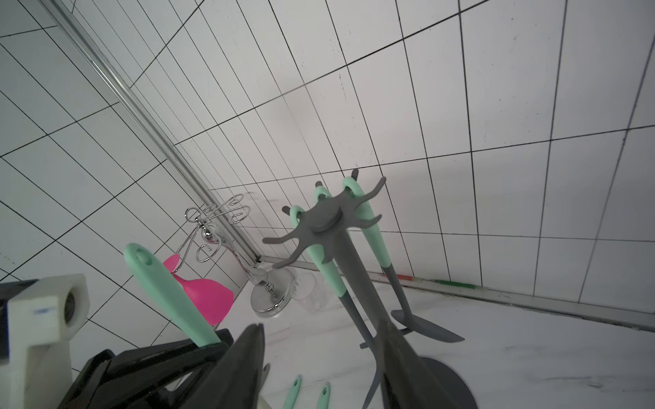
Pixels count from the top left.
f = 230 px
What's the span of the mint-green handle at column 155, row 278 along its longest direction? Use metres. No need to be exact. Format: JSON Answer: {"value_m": 0.09}
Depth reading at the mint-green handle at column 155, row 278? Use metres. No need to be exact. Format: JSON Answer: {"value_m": 0.16}
